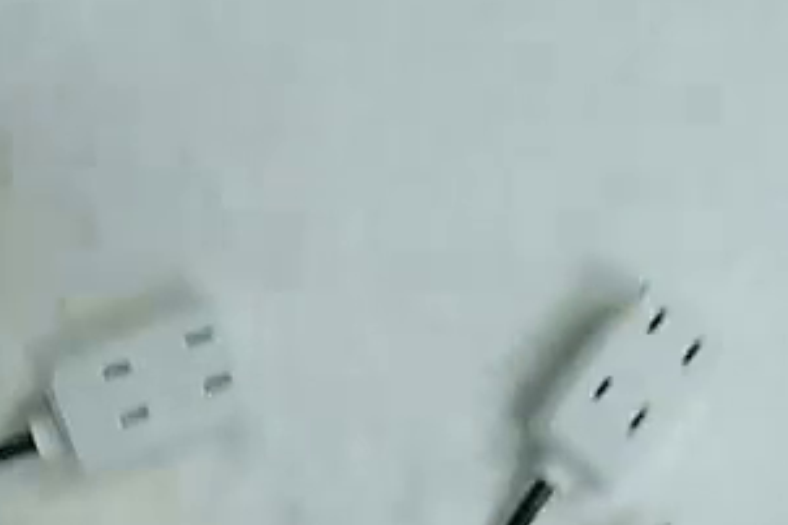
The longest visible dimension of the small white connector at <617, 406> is 57mm.
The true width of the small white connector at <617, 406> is 34mm.
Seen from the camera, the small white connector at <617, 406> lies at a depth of 312mm.
